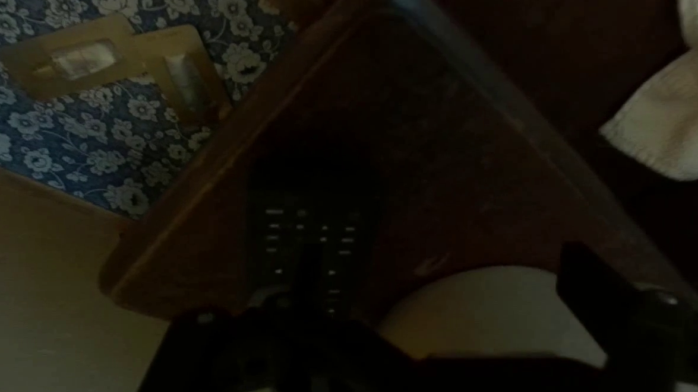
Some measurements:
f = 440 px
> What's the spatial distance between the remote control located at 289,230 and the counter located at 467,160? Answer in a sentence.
The remote control located at 289,230 and the counter located at 467,160 sit about 8.7 cm from each other.
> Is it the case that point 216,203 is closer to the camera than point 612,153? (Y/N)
Y
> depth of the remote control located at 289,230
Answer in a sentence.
The scene depth at the remote control located at 289,230 is 18.1 cm.
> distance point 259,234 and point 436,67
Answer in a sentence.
A string stretched from point 259,234 to point 436,67 would measure 9.6 cm.
